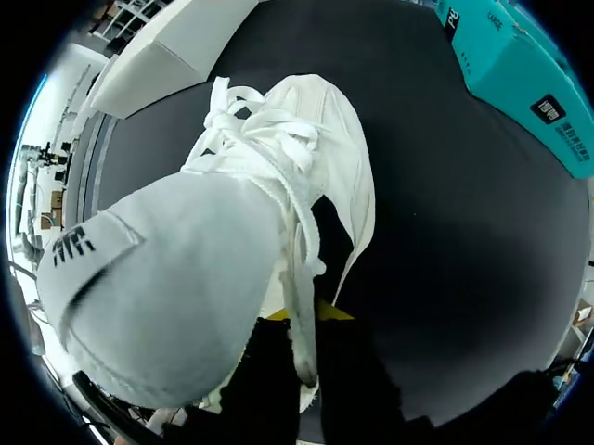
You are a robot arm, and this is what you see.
I need the actual distance from pixel x=392, y=212 to pixel x=410, y=235, not the on-screen one. Use a full sentence.
As the crow flies, pixel x=392, y=212 to pixel x=410, y=235 is 3.0 cm.

depth from camera for pixel x=203, y=130
Use a full sentence.
Measured from the camera, pixel x=203, y=130 is 22.2 cm away.

Pixel x=367, y=103 is how far from the camera? Use a full sentence.
Along the camera's viewing axis, pixel x=367, y=103 is 18.0 cm out.

Measure pixel x=203, y=130 to pixel x=382, y=241, straight line. Use a full sentence.
A string stretched from pixel x=203, y=130 to pixel x=382, y=241 would measure 27.4 cm.

